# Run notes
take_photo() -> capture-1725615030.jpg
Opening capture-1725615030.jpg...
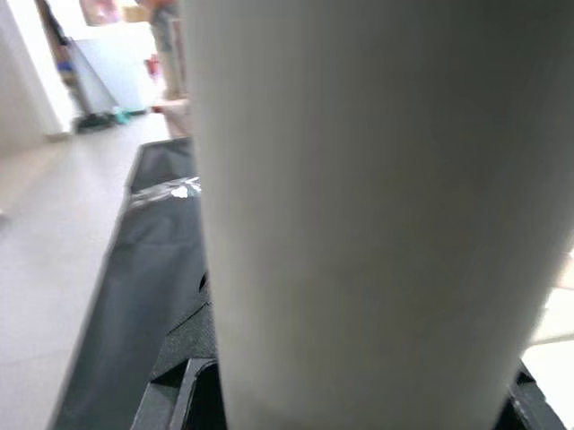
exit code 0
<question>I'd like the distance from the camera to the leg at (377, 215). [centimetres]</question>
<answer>4.8 centimeters</answer>
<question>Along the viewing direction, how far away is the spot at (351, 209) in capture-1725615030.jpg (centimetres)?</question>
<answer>4.8 centimeters</answer>
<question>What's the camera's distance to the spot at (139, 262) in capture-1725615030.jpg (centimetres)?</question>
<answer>32.5 centimeters</answer>
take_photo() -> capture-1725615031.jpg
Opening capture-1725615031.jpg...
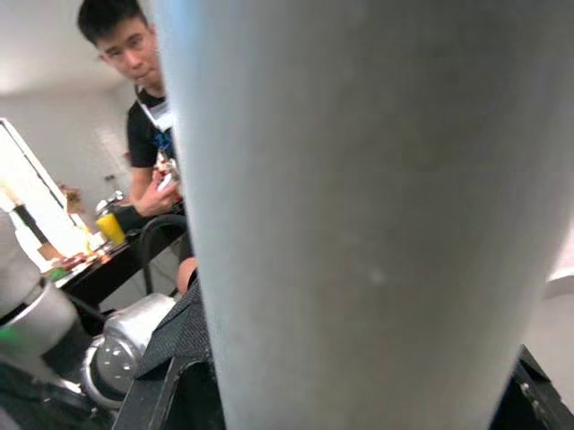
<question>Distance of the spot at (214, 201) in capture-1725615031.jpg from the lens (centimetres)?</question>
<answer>5.6 centimeters</answer>
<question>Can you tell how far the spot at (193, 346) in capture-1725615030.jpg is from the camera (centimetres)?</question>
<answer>6.7 centimeters</answer>
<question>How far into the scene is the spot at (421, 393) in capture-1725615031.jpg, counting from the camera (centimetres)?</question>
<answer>5.9 centimeters</answer>
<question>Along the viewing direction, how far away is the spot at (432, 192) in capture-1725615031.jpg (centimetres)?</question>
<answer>4.7 centimeters</answer>
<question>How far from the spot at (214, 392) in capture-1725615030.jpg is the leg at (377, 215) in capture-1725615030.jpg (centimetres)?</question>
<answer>4.3 centimeters</answer>
